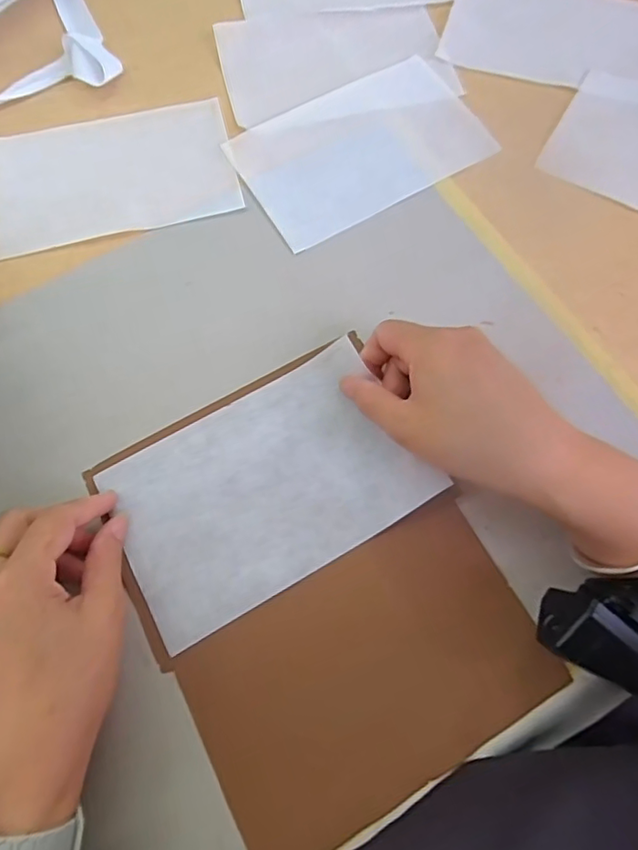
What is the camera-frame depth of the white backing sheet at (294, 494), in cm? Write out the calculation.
Edge pixels: (164, 648), (448, 478)
Real size across the view ≈ 19.2 cm
Size in pixels = √((448 - 164)² + (648 - 478)²) = 331 px
Focal length ≈ 550 px
Depth = focal length · real size / size in pixels = 550 · 19.2 / 331 = 31.9 cm
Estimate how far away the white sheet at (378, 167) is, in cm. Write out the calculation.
Edge pixels: (256, 201), (460, 99)
Real size across the view ≈ 17.1 cm
Size in pixels = √((460 - 256)² + (201 - 99)²) = 228 px
Depth = focal length · real size / size in pixels = 550 · 17.1 / 228 = 41.2 cm
